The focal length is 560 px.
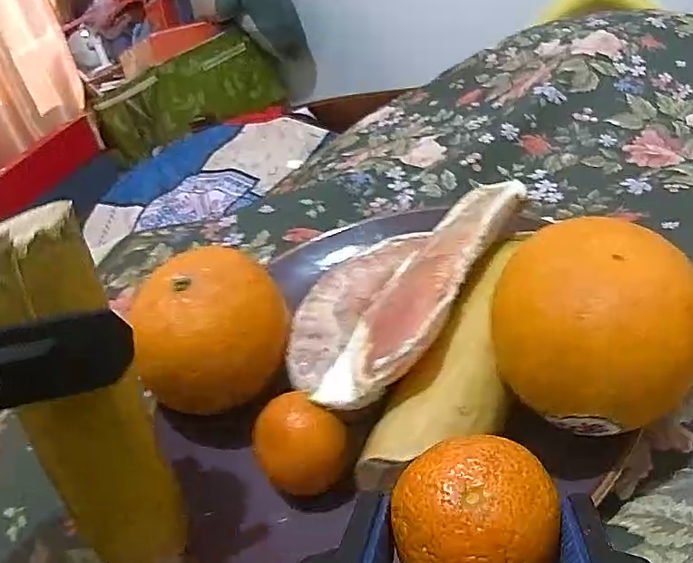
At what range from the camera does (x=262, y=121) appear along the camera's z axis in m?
1.070

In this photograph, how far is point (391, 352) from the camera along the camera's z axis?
0.157m

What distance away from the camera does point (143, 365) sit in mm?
198

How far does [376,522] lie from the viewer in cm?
10.1

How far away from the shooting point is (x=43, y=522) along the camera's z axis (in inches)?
8.13

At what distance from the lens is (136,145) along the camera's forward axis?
160.1cm

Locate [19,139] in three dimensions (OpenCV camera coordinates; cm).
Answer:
(-103.6, -47.4, 150.1)

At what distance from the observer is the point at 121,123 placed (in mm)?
1569

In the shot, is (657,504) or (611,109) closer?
(657,504)

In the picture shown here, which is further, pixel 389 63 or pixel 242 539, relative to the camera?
pixel 389 63

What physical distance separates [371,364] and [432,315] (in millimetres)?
23

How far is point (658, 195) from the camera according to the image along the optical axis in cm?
29.1

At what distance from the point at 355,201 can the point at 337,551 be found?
325 millimetres

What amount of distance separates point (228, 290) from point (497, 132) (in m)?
0.273

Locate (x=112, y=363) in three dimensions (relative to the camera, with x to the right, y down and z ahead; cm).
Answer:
(-5.7, 1.7, 12.6)

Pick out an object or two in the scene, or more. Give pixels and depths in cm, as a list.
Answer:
- small mandarin (475,531): 9.5 cm
- dark plate (233,509): 18.2 cm

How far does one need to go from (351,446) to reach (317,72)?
1.704 meters

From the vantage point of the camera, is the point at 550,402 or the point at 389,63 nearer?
the point at 550,402
